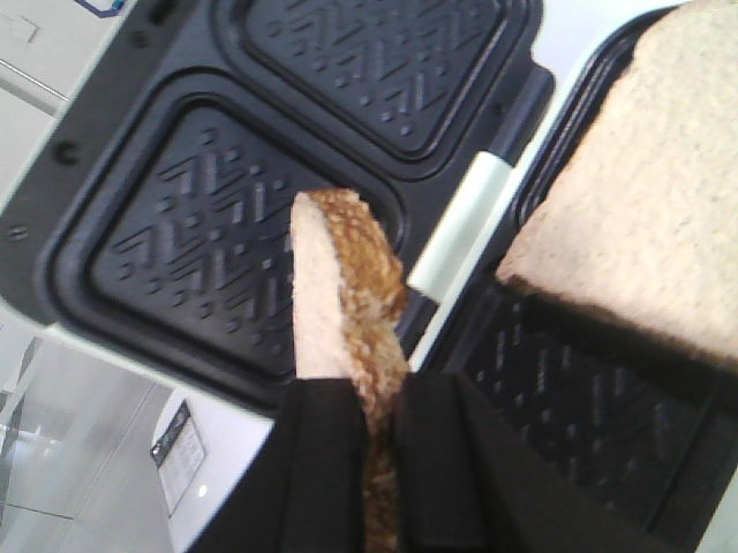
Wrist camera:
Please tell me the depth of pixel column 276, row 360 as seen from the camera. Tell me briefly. Depth: 26.2 cm.
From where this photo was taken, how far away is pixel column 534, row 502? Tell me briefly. Depth: 7.1 cm.
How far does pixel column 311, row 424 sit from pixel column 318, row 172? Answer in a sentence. They're about 18.5 cm apart.
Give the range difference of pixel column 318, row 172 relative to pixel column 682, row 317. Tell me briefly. Around 10.7 cm, I think.
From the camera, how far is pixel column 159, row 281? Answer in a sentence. I'd say 24.2 cm.
